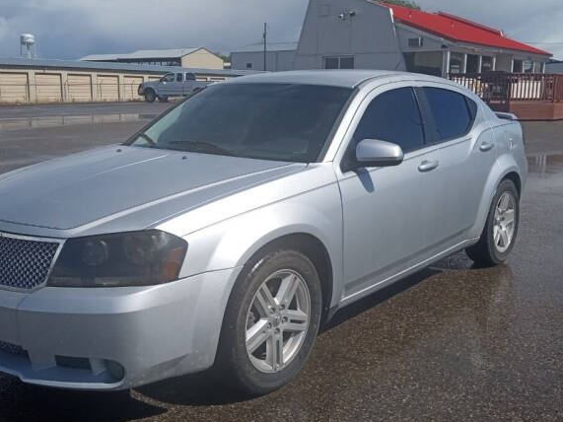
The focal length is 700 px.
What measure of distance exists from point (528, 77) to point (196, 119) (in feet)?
78.1

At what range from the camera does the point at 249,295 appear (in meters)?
3.34

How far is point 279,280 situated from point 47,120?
78.9ft

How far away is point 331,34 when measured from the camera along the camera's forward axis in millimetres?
39008

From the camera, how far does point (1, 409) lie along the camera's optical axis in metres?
3.39

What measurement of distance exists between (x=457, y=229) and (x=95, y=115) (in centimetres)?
2643

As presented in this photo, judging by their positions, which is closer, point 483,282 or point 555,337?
point 555,337

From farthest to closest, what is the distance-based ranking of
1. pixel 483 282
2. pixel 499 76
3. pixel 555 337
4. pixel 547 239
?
pixel 499 76 > pixel 547 239 > pixel 483 282 > pixel 555 337

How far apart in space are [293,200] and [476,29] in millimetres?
45753

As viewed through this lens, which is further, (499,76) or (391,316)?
(499,76)

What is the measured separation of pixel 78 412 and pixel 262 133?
6.57 feet

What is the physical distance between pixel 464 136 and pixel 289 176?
2.24 meters

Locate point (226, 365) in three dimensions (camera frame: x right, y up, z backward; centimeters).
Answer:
(-26, -74, -334)

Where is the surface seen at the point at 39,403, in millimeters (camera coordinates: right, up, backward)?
(-1206, -963, -3464)

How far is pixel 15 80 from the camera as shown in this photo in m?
55.1

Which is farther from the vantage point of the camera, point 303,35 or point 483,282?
point 303,35

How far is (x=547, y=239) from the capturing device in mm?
7173

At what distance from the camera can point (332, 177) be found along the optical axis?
395 cm

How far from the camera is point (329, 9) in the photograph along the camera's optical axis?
38873 mm

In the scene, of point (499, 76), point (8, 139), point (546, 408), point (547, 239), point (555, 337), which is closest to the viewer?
point (546, 408)

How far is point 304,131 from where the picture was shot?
4.31 meters

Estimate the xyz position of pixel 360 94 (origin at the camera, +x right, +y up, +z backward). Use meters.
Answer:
(0.50, 0.75, -4.52)

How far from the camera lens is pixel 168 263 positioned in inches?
120
